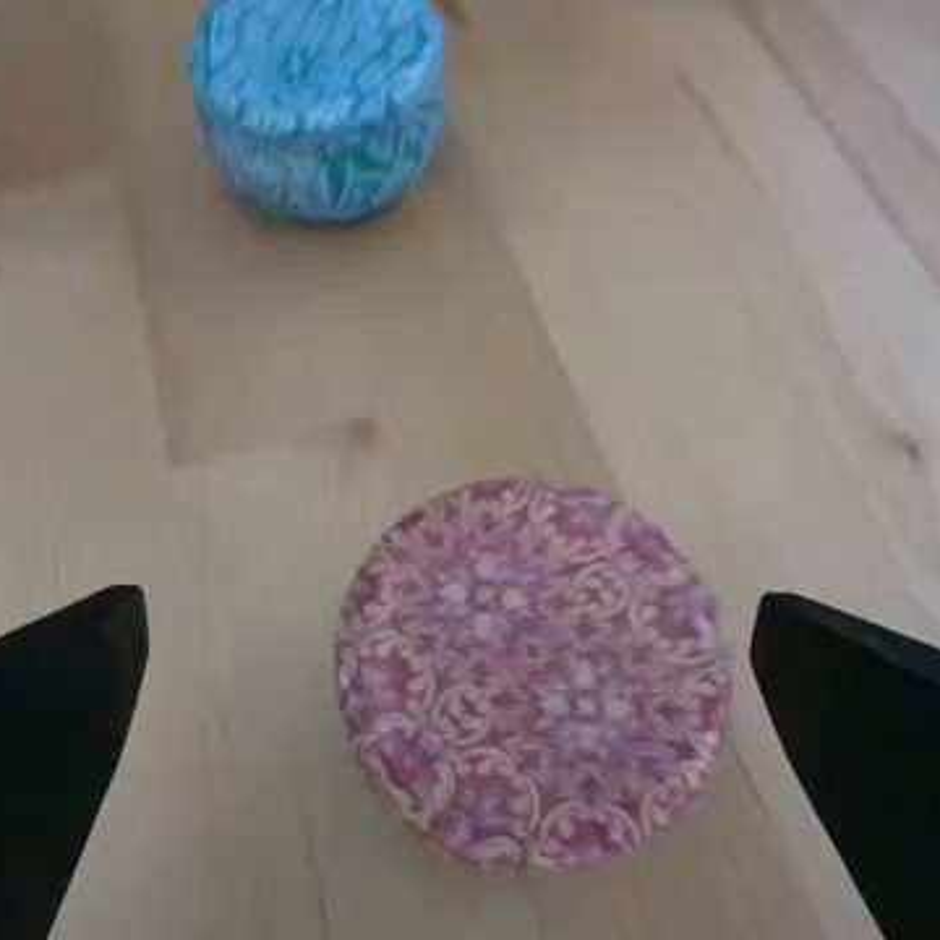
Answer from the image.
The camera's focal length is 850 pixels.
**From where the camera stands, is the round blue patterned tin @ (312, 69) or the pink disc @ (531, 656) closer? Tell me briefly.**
The pink disc, by the look of it.

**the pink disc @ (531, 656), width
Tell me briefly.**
Close to 2.4 in.

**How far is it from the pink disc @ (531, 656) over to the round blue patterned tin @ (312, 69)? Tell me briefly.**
5.7 in

